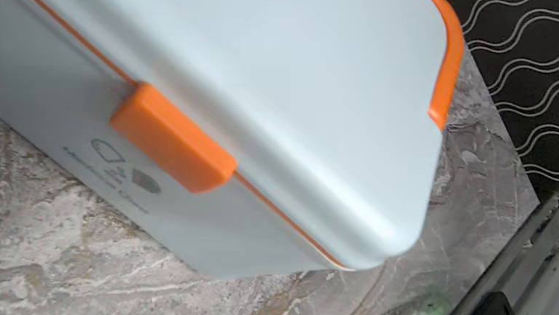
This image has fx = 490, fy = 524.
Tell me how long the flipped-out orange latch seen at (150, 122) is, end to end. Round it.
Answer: Around 5cm
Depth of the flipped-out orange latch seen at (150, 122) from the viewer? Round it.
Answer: Around 17cm
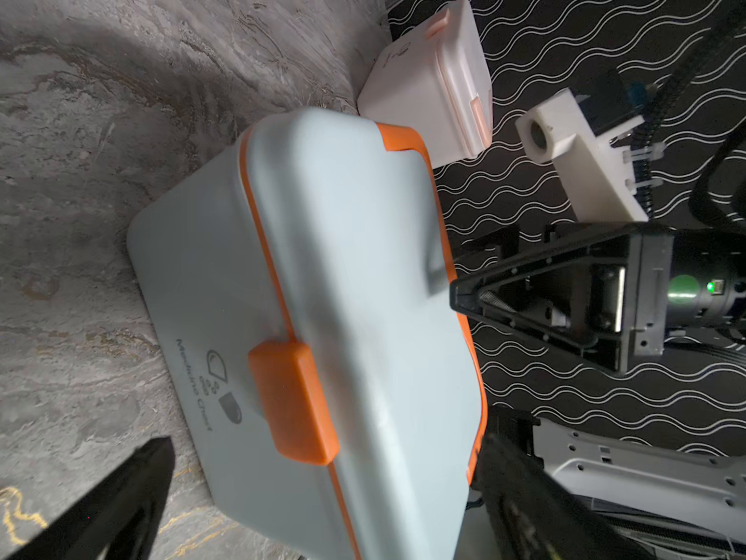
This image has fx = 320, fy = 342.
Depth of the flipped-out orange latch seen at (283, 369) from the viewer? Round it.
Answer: Around 13cm
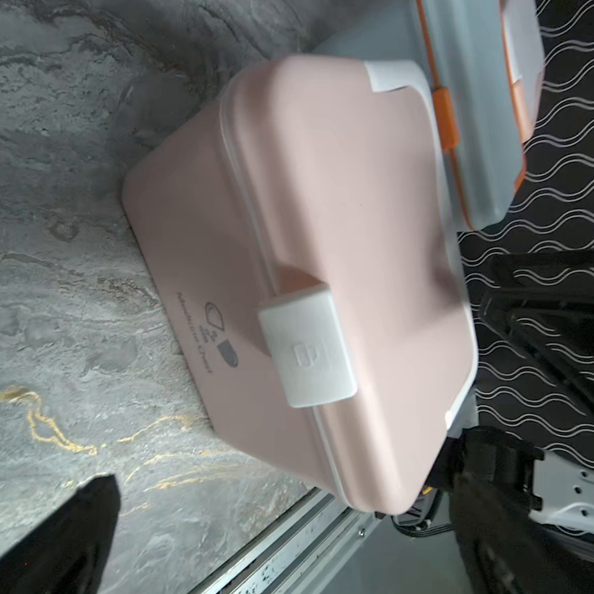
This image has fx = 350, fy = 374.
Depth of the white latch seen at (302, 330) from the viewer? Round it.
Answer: Around 15cm
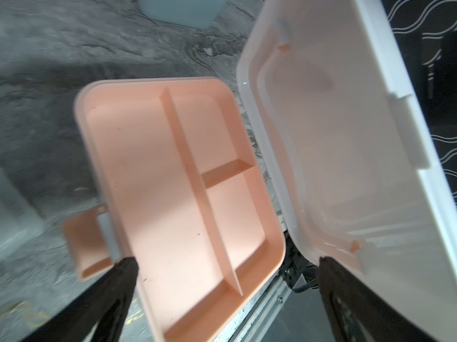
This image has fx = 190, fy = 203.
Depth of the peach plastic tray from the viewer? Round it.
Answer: Around 20cm
